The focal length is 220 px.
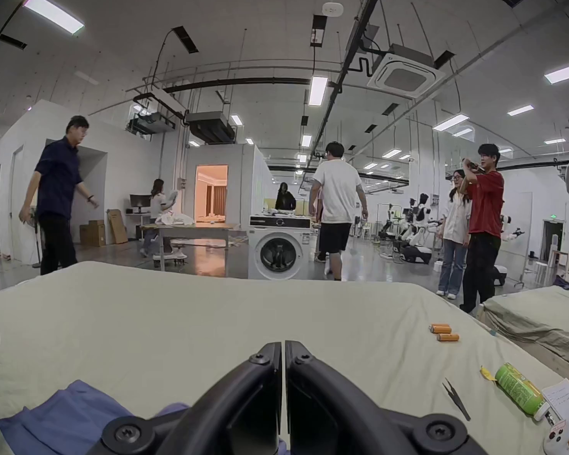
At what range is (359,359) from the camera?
1.387 ft

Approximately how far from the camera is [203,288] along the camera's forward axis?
835 mm

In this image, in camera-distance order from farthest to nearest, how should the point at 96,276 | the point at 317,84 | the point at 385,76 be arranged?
the point at 317,84 → the point at 385,76 → the point at 96,276

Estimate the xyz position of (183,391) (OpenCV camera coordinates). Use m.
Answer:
(-0.189, 0.294, 0.294)

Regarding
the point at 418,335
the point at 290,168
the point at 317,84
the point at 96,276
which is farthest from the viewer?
the point at 290,168

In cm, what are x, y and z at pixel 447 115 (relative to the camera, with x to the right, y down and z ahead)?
(582.7, -422.6, 584.5)

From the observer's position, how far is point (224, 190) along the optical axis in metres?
7.13

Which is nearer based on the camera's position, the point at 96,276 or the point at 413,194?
the point at 96,276

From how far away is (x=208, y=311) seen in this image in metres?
0.64

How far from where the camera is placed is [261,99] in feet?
24.37

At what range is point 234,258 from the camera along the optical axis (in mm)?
3991

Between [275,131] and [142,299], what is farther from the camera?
[275,131]

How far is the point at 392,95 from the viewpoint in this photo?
6.08m

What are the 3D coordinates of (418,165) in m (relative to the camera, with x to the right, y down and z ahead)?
(4.264, -2.092, 6.053)

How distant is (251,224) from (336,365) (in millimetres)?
1735

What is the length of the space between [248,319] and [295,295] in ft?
0.87

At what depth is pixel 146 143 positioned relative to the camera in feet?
18.34

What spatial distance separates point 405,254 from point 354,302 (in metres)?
4.18

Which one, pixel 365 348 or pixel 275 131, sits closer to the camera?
pixel 365 348

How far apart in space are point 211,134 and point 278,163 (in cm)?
339.7

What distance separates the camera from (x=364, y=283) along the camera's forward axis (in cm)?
98.9

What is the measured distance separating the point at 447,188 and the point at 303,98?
587.8 centimetres

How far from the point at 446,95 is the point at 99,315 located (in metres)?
8.68
